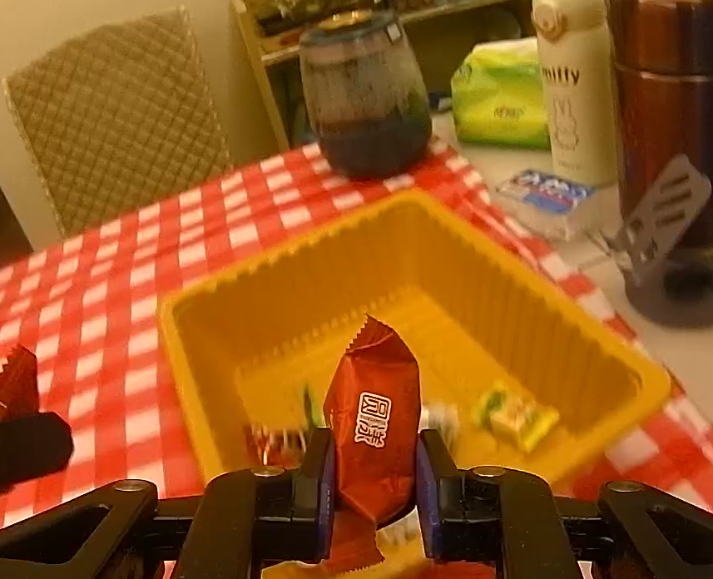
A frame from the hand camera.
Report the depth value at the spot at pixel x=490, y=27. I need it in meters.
~1.306 m
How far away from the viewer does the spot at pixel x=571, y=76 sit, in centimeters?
~48.0 cm
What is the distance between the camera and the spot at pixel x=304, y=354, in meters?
~0.447 m
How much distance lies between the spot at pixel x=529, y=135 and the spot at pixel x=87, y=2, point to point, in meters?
~1.157 m
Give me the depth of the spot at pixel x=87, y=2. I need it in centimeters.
~125.7 cm
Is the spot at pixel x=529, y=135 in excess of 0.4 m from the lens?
yes
